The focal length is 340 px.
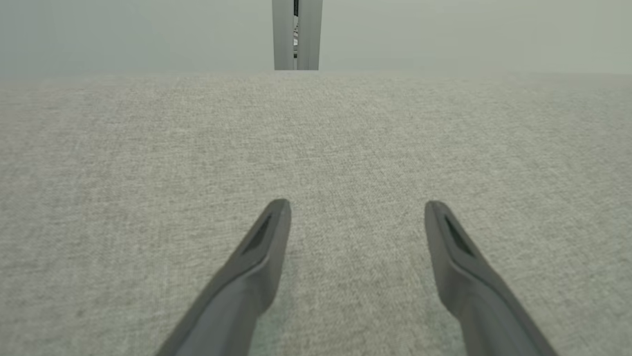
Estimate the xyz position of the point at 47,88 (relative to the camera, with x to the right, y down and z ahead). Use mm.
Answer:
(-165, -55, 219)

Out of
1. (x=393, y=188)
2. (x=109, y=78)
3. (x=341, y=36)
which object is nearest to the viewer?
(x=393, y=188)

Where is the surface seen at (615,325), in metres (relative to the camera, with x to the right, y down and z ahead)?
(0.098, 0.048, 0.097)

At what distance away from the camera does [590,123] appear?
217mm

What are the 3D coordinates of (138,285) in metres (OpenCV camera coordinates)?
(-0.054, 0.033, 0.106)

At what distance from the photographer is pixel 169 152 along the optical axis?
0.163m

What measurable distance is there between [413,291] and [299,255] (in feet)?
0.131

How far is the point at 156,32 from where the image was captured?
0.518 meters

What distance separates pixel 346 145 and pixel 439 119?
0.236ft

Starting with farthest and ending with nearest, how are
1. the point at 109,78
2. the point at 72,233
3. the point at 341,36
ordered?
the point at 341,36
the point at 109,78
the point at 72,233

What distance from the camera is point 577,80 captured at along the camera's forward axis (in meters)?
0.307

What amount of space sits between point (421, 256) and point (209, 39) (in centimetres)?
52.5

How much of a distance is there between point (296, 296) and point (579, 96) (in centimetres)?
29.9

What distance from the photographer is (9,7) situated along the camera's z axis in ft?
1.511

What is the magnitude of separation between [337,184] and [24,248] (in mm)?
113

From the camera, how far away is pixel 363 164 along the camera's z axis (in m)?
0.161

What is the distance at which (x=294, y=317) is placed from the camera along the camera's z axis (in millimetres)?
98

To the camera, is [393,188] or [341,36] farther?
[341,36]

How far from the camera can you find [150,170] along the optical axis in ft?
0.493

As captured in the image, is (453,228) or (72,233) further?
(72,233)

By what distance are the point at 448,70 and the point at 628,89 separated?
383 mm

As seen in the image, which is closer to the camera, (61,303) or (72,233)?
(61,303)

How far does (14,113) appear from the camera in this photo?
19.1cm
